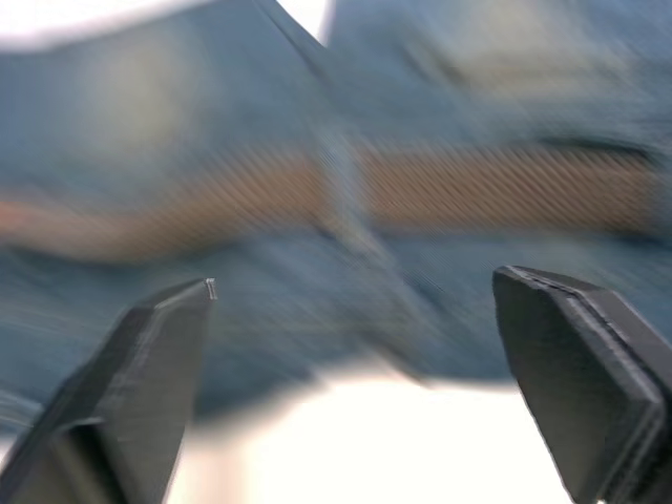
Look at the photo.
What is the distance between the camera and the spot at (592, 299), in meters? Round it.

Approx. 0.07 meters.

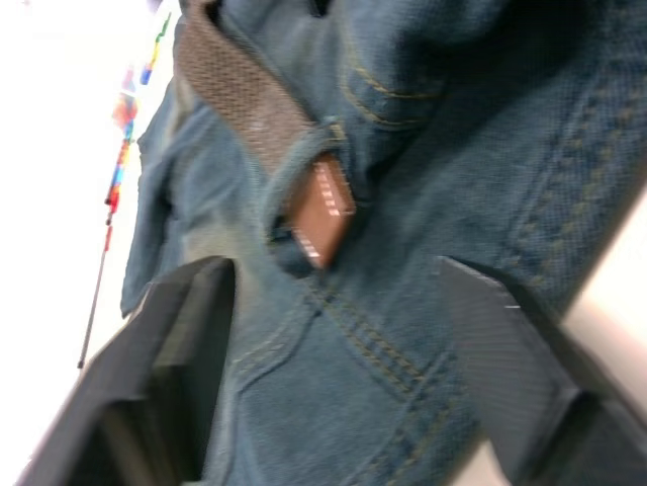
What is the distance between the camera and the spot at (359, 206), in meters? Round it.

Approx. 0.13 meters.

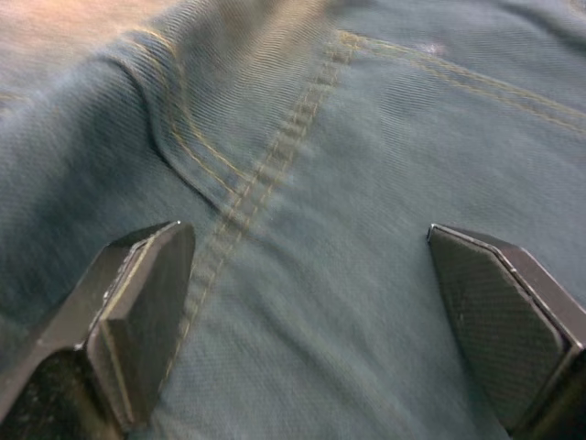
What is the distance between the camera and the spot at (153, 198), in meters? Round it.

Approx. 0.10 meters.

